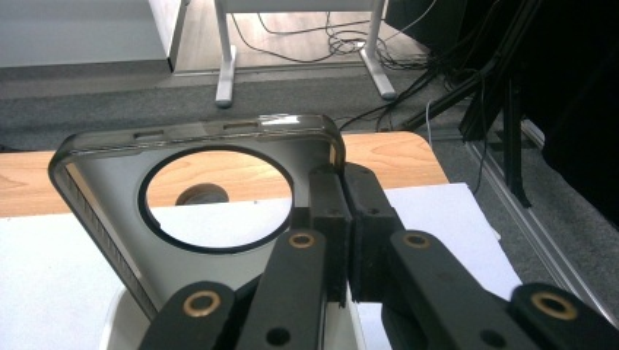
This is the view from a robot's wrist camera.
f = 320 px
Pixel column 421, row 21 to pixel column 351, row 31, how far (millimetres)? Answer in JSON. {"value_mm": 554}
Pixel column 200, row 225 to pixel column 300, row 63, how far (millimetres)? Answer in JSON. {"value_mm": 1650}
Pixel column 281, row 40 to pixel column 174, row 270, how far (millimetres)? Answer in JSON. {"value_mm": 1994}
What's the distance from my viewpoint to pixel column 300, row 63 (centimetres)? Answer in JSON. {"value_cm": 177.4}
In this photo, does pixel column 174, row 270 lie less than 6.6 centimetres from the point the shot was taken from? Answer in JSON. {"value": false}
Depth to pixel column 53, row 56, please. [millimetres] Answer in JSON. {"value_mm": 1501}
